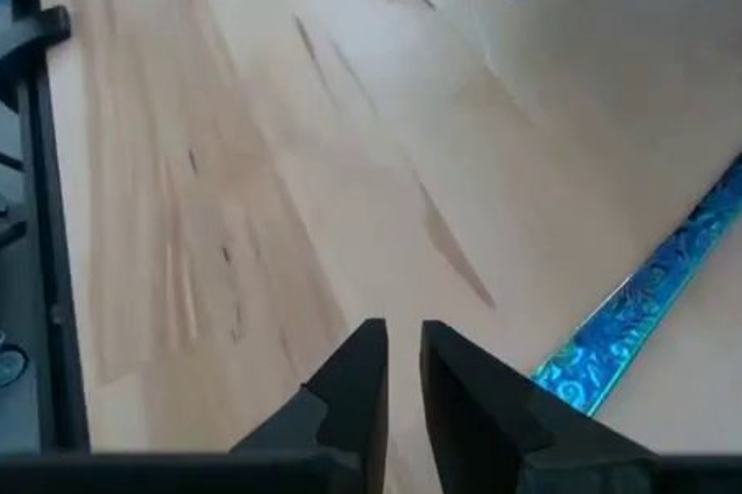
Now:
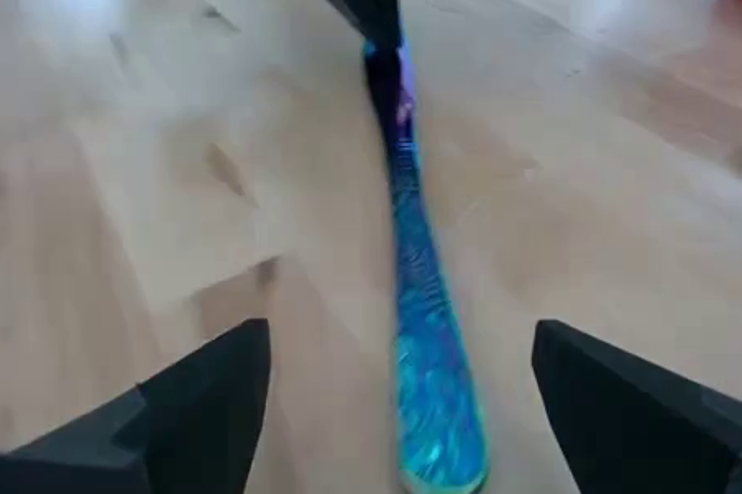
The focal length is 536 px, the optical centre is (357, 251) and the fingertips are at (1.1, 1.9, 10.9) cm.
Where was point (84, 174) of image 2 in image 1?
[295, 226]
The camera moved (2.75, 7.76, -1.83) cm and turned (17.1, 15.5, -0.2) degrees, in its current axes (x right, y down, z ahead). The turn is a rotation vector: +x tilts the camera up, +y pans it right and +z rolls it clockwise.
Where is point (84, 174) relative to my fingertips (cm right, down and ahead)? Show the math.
In image 1: (295, 226)
Lens distortion: small
Without the rotation = (295, 226) rotated by (-17.1, -15.5, 0.2) degrees = (133, 394)
Shift in y = 394 - 174 = 220 px
Pixels from centre = 394 - 251 = 143 px
Depth = (focal length · move down - pixels from centre · move ahead) / shift = (536 · 7.76 - 143 · (-1.83)) / 220 = (4159.36 - (-261.69)) / 220 = 4421.05 / 220 = 20.1 cm
Right of the camera = (x - centre x) · depth / focal length = (84 - 357) · 20.1 / 536 = -10.2 cm
Down from the camera = (y - centre y) · depth / focal length = (174 - 251) · 20.1 / 536 = -2.9 cm
From the fingertips = (right, down, depth) - fingertips = (-10.2, -2.9, 20.1) - (1.1, 1.9, 10.9) = (-11.3, -4.8, 9.2) cm
Between the fingers? no
